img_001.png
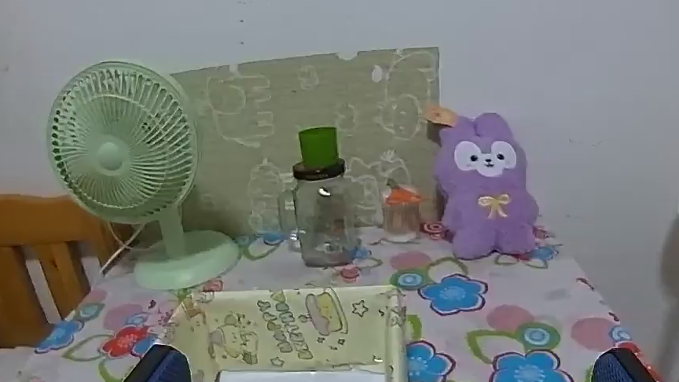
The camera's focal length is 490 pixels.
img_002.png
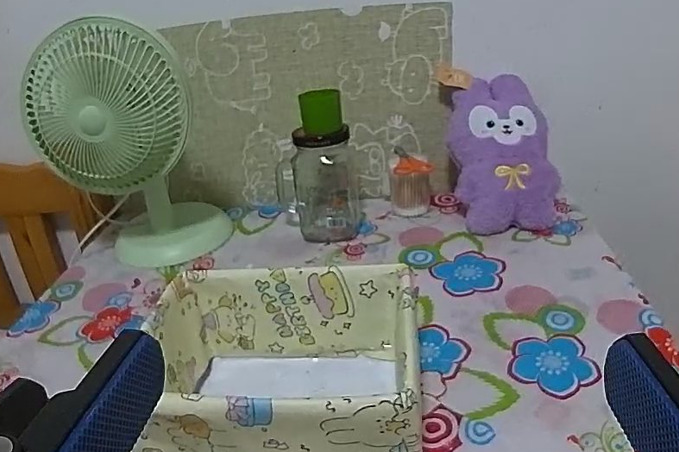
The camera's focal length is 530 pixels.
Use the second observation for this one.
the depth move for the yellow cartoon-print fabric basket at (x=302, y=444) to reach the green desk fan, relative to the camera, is farther
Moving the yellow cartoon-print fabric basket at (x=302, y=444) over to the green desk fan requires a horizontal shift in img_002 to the left.
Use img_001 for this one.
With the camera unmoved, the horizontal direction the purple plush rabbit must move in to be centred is left.
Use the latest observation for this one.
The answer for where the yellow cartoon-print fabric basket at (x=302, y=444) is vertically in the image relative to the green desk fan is down.
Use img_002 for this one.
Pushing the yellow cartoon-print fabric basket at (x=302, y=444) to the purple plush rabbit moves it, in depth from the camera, farther
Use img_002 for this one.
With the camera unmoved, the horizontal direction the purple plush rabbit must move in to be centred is left.
